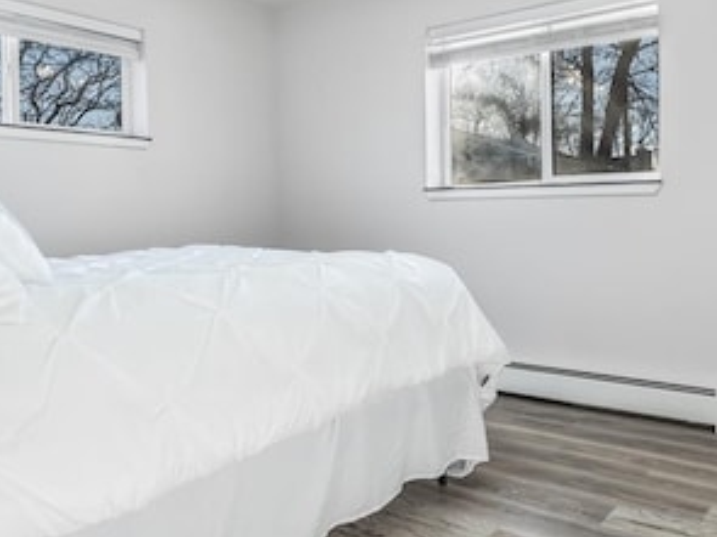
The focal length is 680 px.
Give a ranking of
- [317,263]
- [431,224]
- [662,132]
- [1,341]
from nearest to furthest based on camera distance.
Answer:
[1,341] < [317,263] < [662,132] < [431,224]

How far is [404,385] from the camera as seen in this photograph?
1974 millimetres

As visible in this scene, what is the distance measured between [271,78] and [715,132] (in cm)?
272

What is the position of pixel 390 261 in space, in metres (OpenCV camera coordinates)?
(0.11, -0.02, 2.27)

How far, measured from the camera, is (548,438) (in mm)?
2797

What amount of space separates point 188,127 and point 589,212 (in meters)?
2.28

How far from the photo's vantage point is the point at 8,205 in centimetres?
329

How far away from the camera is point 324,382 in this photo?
171 centimetres

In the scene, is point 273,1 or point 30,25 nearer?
point 30,25

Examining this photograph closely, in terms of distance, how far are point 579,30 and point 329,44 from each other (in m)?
1.56

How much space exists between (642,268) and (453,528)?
1645 mm

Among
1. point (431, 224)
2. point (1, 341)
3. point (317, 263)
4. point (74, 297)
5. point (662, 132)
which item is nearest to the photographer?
point (1, 341)

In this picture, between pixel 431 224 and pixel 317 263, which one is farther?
pixel 431 224

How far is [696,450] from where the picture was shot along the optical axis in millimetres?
2578

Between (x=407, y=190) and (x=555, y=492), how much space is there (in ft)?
6.80

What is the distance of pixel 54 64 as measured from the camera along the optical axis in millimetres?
3549

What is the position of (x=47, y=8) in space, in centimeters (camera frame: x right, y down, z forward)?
(-147, -124, 339)

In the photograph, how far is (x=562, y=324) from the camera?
332 cm

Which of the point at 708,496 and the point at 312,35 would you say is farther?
the point at 312,35

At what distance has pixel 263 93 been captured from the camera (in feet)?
14.4

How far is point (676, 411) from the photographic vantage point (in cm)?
287

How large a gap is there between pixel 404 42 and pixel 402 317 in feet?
7.56

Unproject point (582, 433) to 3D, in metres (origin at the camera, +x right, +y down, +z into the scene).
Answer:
(0.96, 0.71, 2.84)
